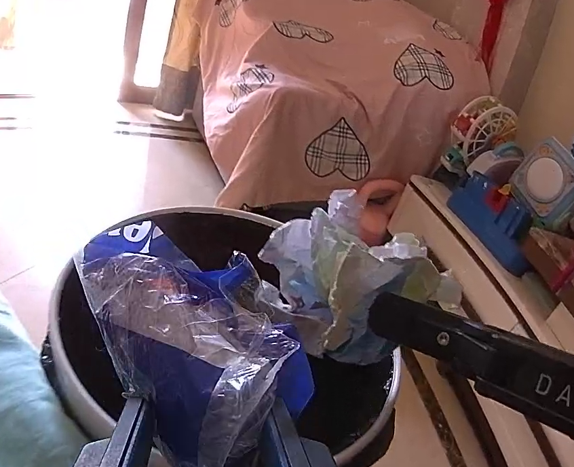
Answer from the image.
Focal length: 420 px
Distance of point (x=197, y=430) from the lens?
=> 10.2 cm
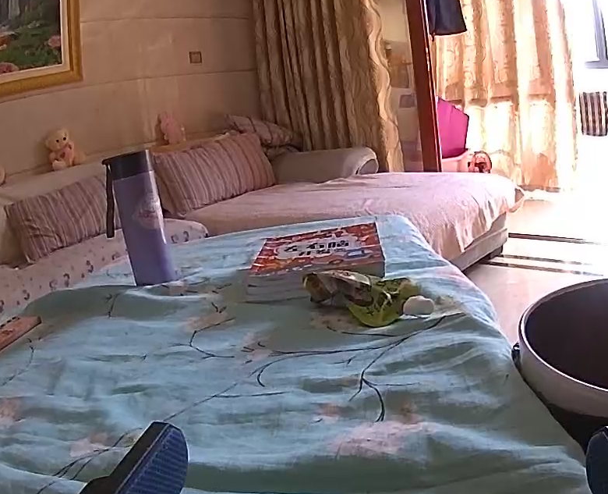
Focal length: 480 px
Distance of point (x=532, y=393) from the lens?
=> 26.2 cm
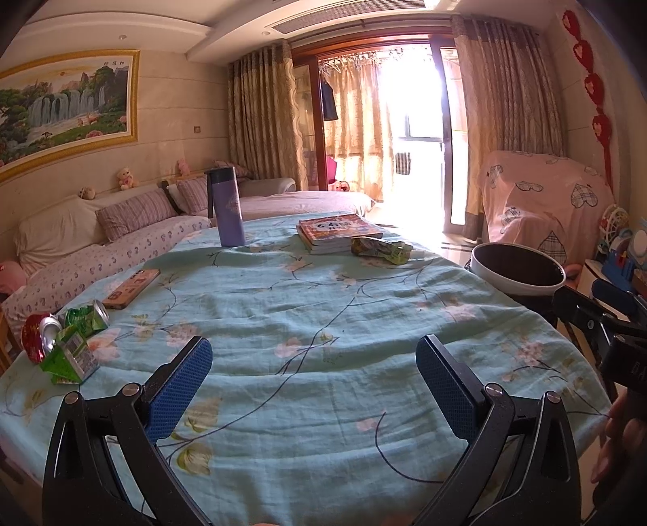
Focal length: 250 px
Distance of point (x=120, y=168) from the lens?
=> 168.8 cm
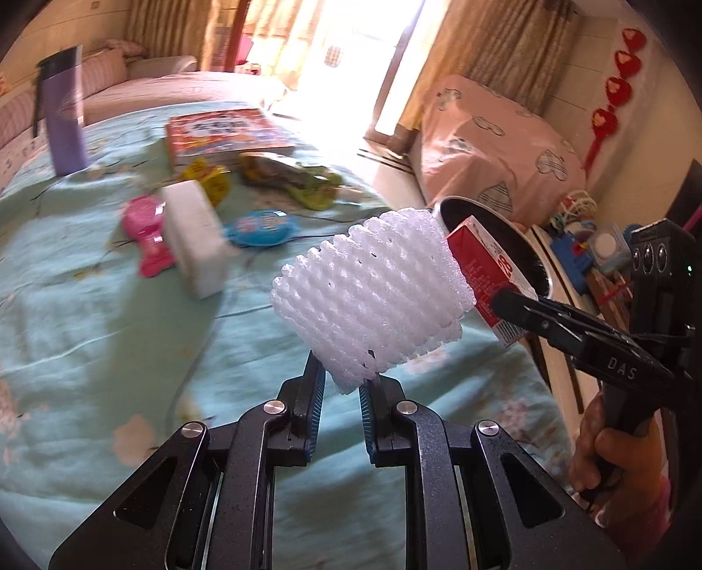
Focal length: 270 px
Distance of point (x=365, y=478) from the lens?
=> 12.8 cm
